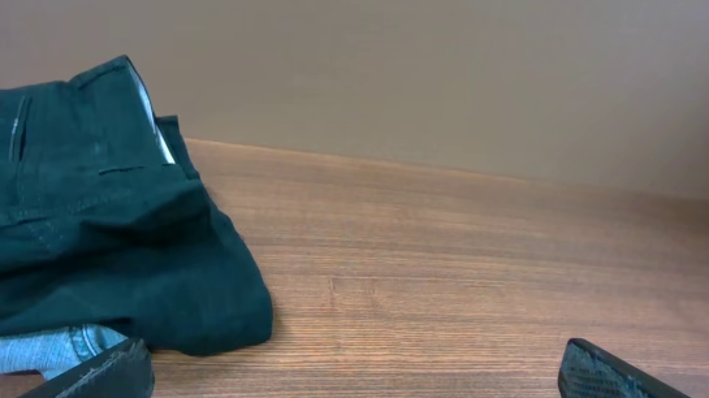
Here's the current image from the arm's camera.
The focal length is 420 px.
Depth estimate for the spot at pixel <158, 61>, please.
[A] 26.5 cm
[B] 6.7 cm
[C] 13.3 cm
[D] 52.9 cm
[D] 52.9 cm
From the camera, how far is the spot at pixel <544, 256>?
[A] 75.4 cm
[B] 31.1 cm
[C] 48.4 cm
[C] 48.4 cm
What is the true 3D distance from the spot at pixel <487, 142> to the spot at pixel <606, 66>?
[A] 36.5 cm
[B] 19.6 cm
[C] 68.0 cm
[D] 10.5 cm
[B] 19.6 cm
